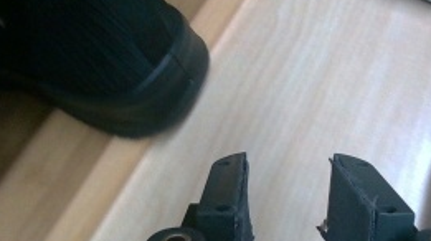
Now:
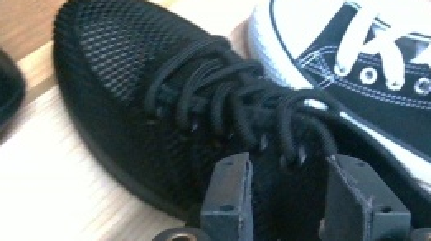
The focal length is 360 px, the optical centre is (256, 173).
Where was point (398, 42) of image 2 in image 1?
out of view
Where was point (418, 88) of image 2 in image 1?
out of view
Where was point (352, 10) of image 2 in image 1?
out of view
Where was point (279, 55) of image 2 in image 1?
out of view
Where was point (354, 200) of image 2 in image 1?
on the gripper
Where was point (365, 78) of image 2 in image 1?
out of view
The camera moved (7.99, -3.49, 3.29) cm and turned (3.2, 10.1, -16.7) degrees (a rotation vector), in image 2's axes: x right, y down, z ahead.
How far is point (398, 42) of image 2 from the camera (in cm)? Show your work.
Same point in image 1: out of view, so can't triangulate
Depth by eye ~ 21.1 cm
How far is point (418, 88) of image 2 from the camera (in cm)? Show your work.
Same point in image 1: out of view, so can't triangulate
Depth by eye ~ 20.5 cm
